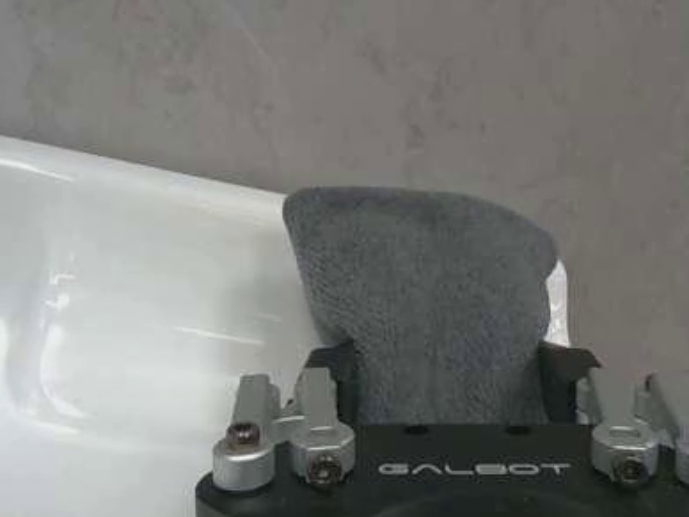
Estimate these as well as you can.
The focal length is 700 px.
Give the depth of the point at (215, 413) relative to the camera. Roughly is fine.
25 centimetres
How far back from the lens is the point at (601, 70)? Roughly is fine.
28 centimetres
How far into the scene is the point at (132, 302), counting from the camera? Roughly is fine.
26 centimetres
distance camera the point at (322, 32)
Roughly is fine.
27 centimetres
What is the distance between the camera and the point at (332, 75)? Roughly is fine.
27 centimetres
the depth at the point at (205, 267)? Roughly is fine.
27 centimetres
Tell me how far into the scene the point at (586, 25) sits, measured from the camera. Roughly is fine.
27 centimetres
